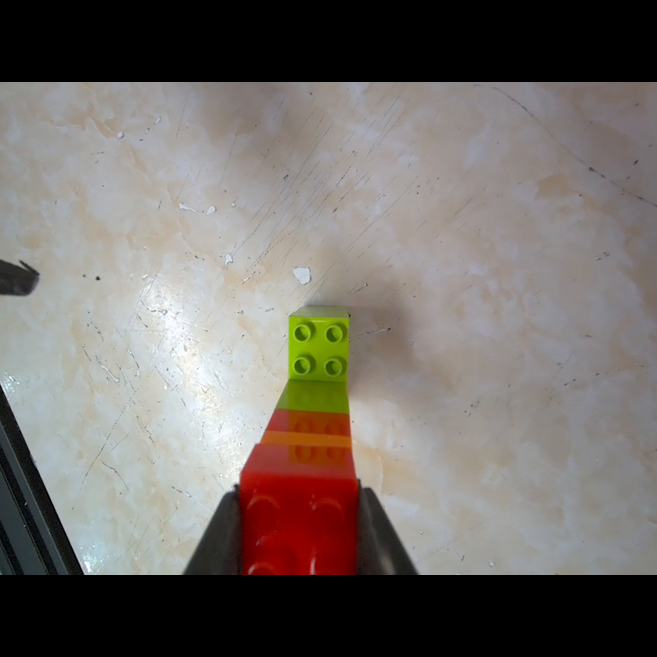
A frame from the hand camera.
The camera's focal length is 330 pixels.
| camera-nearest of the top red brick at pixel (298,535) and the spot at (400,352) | the top red brick at pixel (298,535) |
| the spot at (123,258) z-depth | 23 cm |
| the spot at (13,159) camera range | 23 cm |
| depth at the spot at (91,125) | 23 cm |
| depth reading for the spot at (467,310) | 23 cm |
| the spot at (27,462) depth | 25 cm |
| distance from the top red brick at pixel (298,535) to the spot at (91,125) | 29 cm |
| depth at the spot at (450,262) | 23 cm |
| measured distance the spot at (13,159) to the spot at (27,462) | 23 cm |
